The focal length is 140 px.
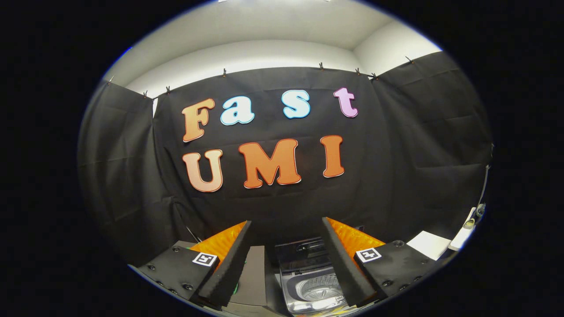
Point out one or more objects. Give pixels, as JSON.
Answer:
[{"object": "grey upright panel", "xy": [253, 277]}, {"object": "cable", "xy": [485, 181]}, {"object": "washer", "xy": [308, 273]}]

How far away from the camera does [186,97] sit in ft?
2.795

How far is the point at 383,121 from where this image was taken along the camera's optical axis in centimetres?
99.6

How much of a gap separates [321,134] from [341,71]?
2.502 ft

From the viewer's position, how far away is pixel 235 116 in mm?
896

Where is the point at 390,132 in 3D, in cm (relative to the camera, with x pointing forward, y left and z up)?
(99.5, -92.4, 32.2)

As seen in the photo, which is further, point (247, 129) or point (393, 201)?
point (393, 201)

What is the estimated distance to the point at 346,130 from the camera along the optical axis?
0.966 m

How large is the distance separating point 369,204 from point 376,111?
913mm

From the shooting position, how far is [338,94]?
3.114 ft

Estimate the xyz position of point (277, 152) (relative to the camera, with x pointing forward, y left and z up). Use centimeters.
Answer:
(93.3, 5.1, 9.0)

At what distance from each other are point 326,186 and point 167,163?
4.116 ft

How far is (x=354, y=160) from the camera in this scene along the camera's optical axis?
3.218ft

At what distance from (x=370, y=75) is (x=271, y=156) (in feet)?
4.411

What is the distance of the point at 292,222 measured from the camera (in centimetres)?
96.7

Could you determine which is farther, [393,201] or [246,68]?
[393,201]

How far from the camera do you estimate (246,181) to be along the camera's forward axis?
0.931m
